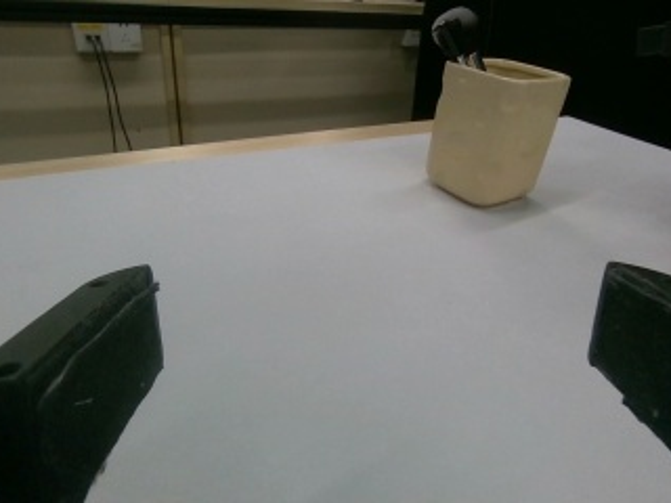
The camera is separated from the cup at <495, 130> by 0.355 m.
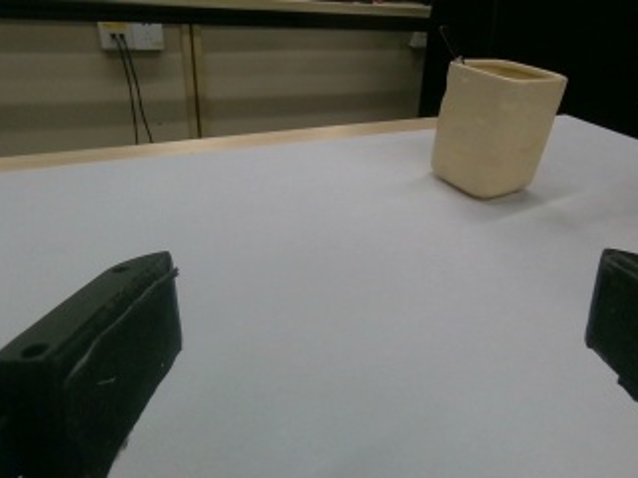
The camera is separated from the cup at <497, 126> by 0.350 m.
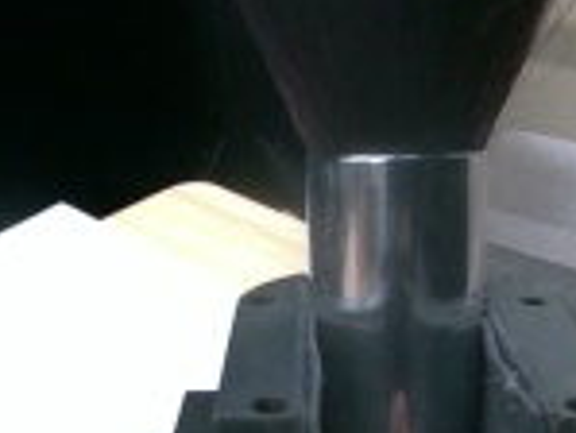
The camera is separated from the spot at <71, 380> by 0.391 m.
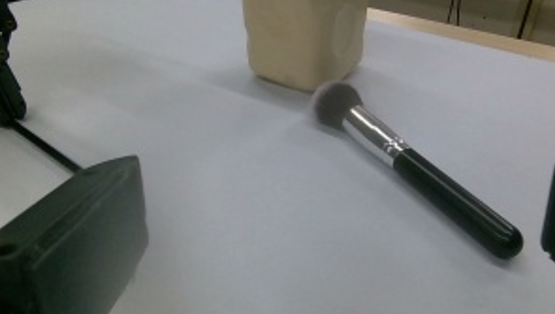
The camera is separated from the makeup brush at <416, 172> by 0.225 m.
